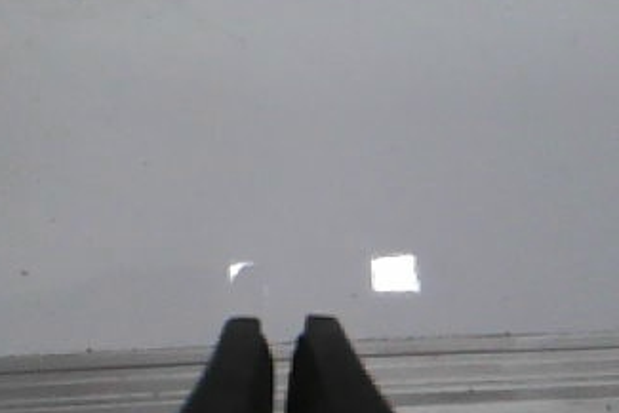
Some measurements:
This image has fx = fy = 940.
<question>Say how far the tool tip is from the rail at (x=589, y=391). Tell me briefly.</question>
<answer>Something like 8.9 centimetres.</answer>
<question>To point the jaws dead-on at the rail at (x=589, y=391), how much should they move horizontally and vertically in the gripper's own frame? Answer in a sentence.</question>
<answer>Move the gripper 5.9 centimetres to the right and 4.0 centimetres down.</answer>
